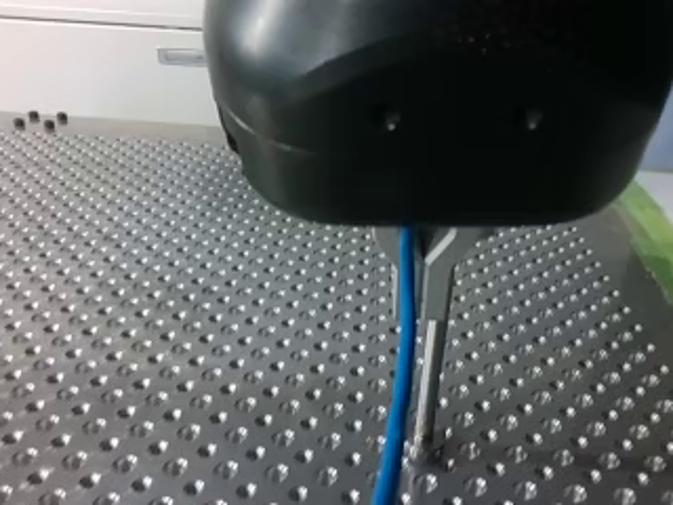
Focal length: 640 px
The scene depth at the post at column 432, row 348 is 9.7 in.
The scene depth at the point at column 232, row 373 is 12.3 in.
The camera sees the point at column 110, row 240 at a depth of 17.2 in.
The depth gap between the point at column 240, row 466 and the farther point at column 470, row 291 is 5.4 in.
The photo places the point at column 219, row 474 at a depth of 10.0 in.
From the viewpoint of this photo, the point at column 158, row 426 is 11.0 in away.
